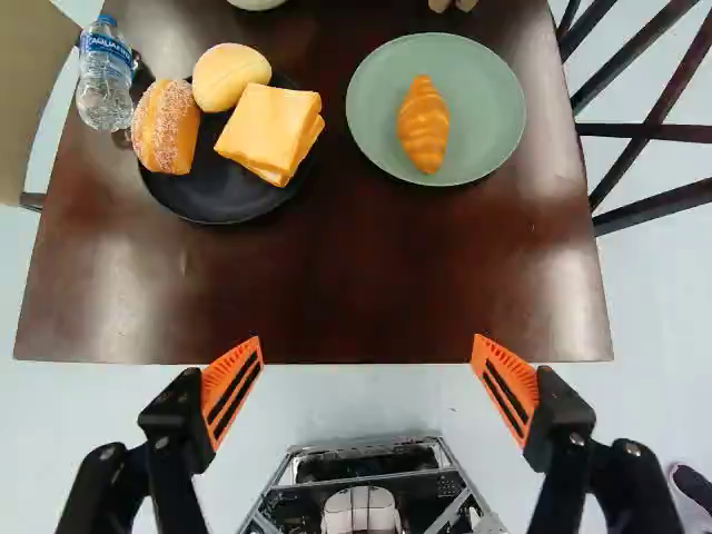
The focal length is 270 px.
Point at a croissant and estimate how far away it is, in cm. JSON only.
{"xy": [422, 125], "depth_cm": 34.3}
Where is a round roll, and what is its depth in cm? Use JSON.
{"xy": [231, 75], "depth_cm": 34.6}
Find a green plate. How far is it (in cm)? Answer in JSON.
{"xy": [480, 77], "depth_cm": 39.4}
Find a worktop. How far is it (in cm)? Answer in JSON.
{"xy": [334, 268], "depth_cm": 35.3}
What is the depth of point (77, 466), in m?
0.986
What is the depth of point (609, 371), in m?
1.003
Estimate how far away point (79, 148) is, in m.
0.385
